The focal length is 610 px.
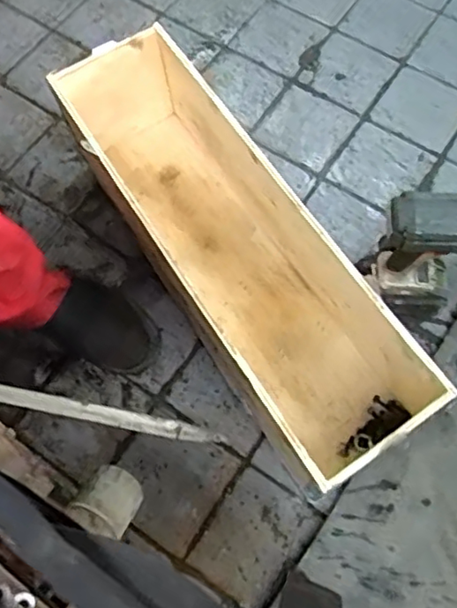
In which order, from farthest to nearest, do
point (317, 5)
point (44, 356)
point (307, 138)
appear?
point (317, 5) → point (307, 138) → point (44, 356)

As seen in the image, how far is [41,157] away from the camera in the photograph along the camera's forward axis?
3.563 ft

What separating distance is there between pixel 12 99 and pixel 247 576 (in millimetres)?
913

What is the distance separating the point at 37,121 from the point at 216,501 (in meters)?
0.740

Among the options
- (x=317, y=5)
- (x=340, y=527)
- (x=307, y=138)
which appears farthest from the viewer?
(x=317, y=5)

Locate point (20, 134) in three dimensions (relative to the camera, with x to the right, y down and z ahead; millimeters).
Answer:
(-381, -312, 1103)

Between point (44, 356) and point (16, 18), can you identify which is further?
point (16, 18)

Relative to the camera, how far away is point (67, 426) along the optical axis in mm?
891

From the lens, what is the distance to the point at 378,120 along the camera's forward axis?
1.073 m

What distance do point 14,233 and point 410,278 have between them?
0.537 meters

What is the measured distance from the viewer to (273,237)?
0.941 metres

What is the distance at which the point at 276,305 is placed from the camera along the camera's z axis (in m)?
0.954

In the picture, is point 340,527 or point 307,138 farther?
point 307,138

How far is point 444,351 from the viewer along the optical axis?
91.3 cm

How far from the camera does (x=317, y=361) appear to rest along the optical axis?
0.902 metres

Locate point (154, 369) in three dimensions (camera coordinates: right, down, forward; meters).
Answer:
(-0.110, 0.098, 0.929)

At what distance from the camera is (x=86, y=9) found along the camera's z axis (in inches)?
48.31

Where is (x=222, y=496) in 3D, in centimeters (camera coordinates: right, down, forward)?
(-0.7, 26.4, 86.3)

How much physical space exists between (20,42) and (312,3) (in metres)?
0.595

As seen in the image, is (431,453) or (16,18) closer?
(431,453)

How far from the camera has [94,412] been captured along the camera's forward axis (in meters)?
0.294

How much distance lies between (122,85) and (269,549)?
719mm

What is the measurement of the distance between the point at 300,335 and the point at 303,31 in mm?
646
